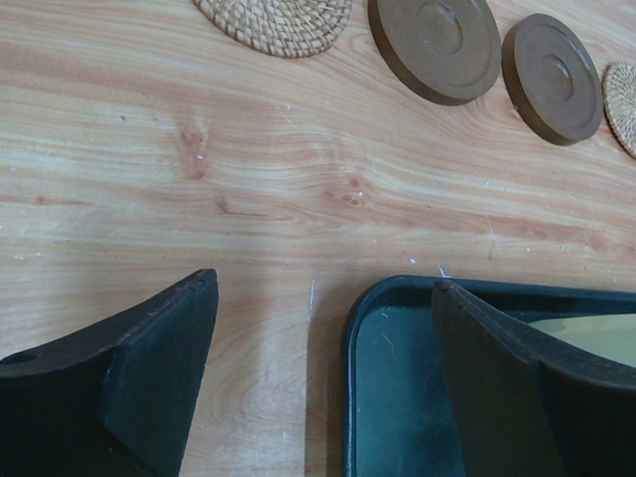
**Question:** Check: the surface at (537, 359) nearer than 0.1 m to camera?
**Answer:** Yes.

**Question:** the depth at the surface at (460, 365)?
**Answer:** Around 0.116 m.

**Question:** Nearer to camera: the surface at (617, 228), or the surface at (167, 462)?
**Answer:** The surface at (167, 462).

